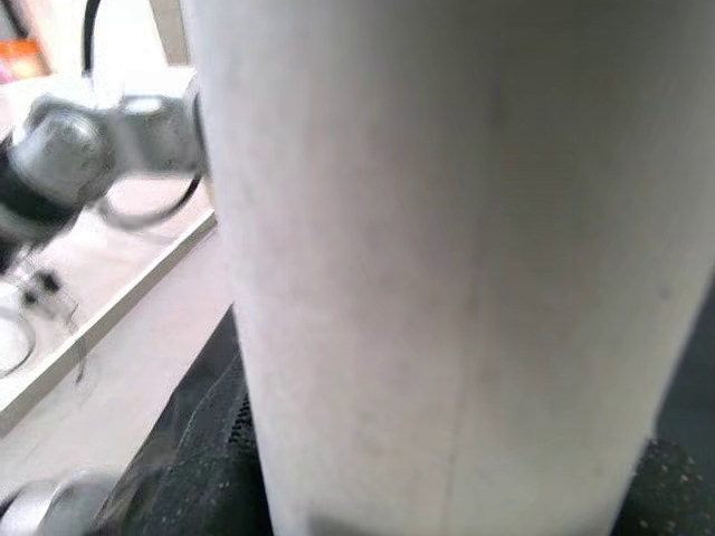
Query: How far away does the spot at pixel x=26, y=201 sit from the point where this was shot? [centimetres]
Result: 26.1
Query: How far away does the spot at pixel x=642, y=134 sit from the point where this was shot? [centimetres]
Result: 3.8
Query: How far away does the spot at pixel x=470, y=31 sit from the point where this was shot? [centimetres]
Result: 3.5
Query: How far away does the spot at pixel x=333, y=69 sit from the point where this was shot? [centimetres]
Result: 3.9
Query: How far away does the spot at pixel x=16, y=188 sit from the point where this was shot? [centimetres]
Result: 25.7
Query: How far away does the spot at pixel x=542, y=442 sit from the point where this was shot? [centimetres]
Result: 5.1
